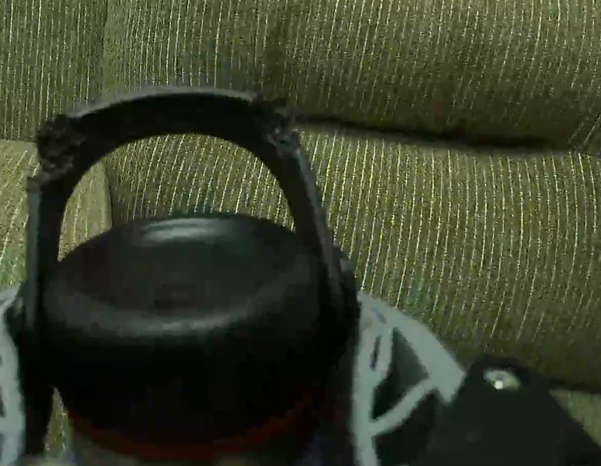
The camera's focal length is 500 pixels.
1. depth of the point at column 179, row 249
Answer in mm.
Around 94 millimetres.
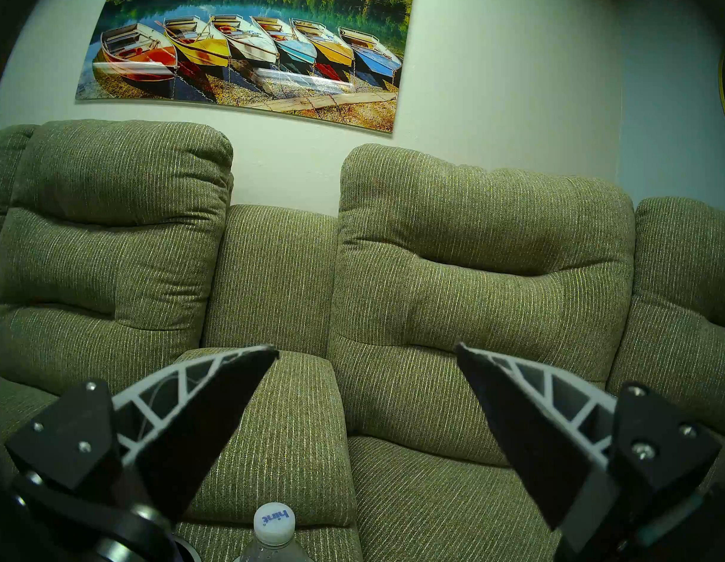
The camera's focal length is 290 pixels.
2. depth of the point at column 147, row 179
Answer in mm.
Around 536 millimetres.
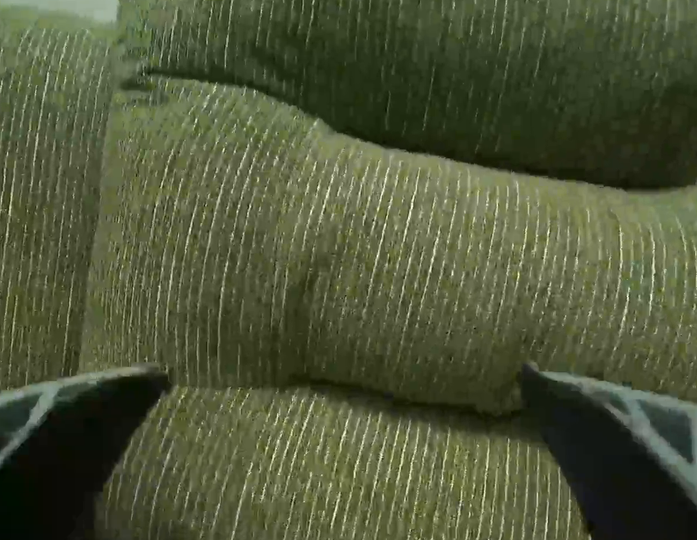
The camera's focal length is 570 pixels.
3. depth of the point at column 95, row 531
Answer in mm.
Around 418 millimetres.
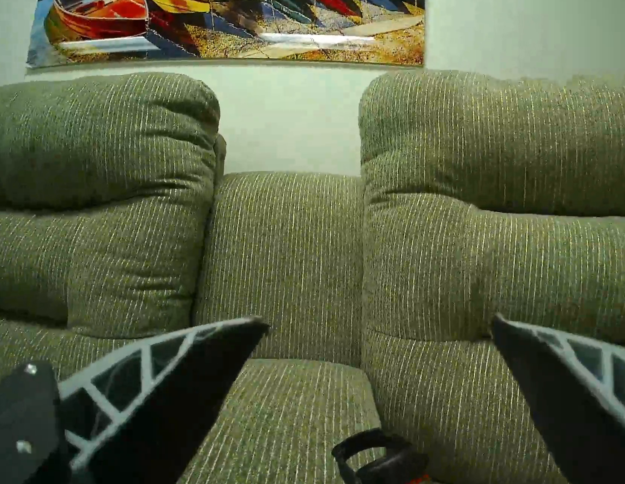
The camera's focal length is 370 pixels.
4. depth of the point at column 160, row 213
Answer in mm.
Around 616 millimetres.
